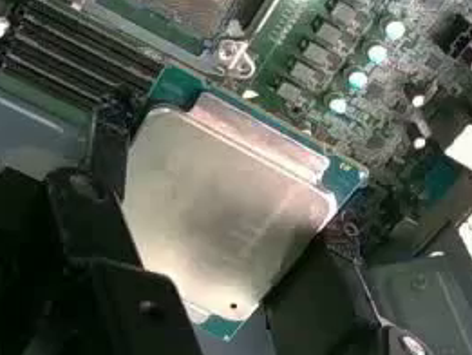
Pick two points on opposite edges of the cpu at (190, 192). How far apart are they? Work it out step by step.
Actual span ~ 4.3 cm
Edge pixels: (128, 157), (301, 255)
Span in the image = sqrt((301 - 128)**2 + (255 - 157)**2) = 199 px
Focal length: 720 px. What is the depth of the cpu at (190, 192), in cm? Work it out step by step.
Depth = focal length * actual span / span in the image = 720 * 4.3 / 199 = 15.6 cm
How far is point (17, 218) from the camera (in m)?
0.110
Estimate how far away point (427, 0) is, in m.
0.304
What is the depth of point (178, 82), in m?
0.152
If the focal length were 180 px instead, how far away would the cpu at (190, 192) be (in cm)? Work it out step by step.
Depth = focal length * actual span / span in the image = 180 * 4.3 / 199 = 3.9 cm
